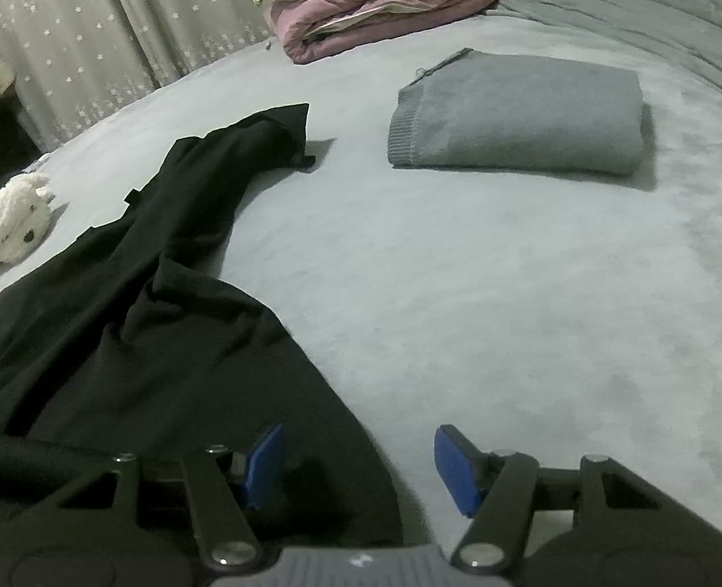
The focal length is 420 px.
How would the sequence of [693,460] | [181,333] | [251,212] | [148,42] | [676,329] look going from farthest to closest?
[148,42] → [251,212] → [181,333] → [676,329] → [693,460]

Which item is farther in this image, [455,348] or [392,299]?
[392,299]

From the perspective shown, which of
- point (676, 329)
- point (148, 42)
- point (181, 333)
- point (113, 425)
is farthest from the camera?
point (148, 42)

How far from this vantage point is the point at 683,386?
14.0 cm

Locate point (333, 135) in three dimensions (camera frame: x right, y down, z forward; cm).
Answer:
(-2.8, -16.2, 41.2)

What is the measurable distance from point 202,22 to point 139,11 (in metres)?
0.36

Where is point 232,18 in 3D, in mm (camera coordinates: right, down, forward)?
(-668, -1480, 1830)

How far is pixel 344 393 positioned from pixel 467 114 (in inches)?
8.76

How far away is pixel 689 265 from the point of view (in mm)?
181

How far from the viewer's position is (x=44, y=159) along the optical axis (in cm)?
115.4

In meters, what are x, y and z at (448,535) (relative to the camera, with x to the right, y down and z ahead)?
(0.031, 0.084, 0.129)

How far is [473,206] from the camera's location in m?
0.27

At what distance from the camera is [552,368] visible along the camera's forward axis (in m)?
0.17

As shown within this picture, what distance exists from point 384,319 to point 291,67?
70.3 centimetres

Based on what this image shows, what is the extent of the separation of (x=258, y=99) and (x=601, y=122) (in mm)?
541

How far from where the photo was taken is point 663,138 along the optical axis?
26.4cm

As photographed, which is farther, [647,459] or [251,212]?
[251,212]

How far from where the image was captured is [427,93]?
0.32 metres

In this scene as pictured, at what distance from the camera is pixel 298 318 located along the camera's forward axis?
237 millimetres

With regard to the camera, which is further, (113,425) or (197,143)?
(197,143)

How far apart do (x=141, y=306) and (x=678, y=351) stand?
31.7 cm

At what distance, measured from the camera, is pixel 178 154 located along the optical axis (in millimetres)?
369

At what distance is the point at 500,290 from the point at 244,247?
188mm
